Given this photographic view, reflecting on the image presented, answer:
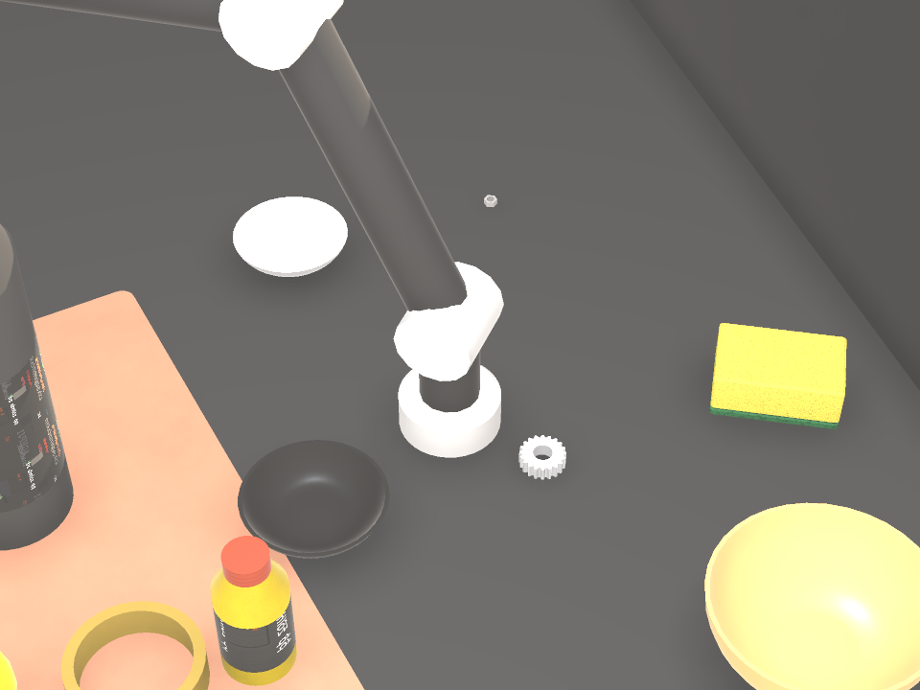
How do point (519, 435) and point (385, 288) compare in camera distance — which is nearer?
point (519, 435)

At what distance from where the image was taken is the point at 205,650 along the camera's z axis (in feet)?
3.67

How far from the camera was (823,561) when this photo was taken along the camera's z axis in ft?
3.84

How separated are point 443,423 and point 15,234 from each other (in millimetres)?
430

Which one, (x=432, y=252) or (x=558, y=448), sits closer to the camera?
(x=432, y=252)

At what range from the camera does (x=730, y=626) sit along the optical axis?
1139mm

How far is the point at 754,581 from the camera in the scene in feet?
3.82

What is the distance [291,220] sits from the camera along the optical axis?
56.62 inches

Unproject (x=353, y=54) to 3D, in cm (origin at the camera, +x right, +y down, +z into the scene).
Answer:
(-9.9, -26.9, 161.6)

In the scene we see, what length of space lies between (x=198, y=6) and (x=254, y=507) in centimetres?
34.9

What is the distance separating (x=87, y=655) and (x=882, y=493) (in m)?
0.56

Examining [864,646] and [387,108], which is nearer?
[864,646]

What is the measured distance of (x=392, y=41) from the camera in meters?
1.63

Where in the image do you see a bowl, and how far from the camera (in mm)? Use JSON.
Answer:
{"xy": [290, 236], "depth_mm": 1431}

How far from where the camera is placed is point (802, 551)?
117.1 cm

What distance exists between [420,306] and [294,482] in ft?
0.54

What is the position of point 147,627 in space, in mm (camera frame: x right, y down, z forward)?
(-206, 186, 1153)

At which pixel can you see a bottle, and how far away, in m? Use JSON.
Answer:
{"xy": [253, 613], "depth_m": 1.076}

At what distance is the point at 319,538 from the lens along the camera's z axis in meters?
1.21
